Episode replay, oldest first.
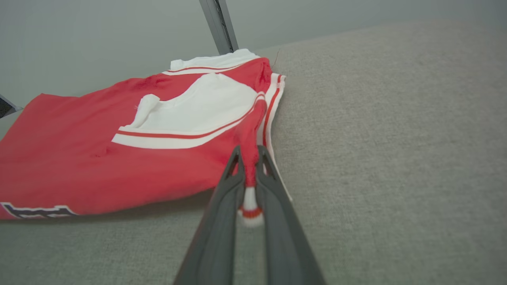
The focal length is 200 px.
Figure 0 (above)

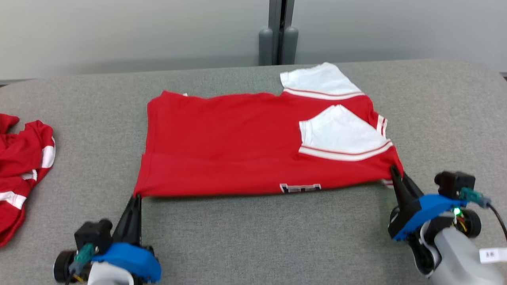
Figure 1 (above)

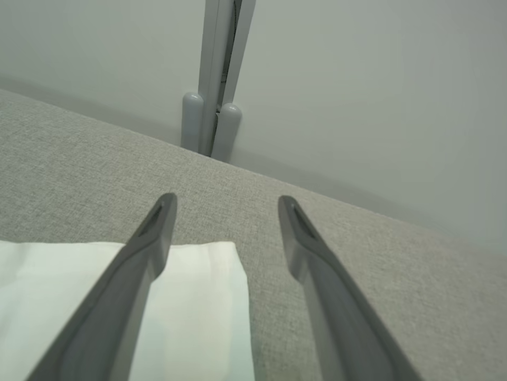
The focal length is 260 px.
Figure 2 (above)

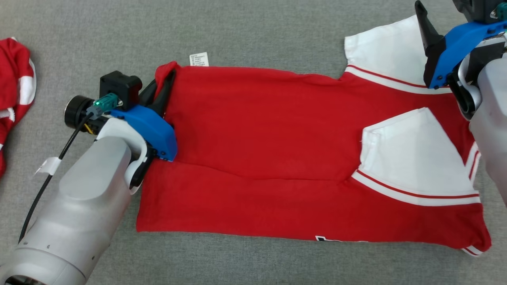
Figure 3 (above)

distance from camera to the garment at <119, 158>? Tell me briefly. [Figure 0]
It's roughly 163 mm from the lens.

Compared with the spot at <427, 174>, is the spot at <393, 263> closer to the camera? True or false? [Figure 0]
True

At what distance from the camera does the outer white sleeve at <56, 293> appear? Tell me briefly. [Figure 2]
About 118 mm from the camera.

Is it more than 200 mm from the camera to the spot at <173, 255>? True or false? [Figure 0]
False

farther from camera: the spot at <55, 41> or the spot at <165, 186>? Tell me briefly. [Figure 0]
The spot at <55, 41>, by depth.

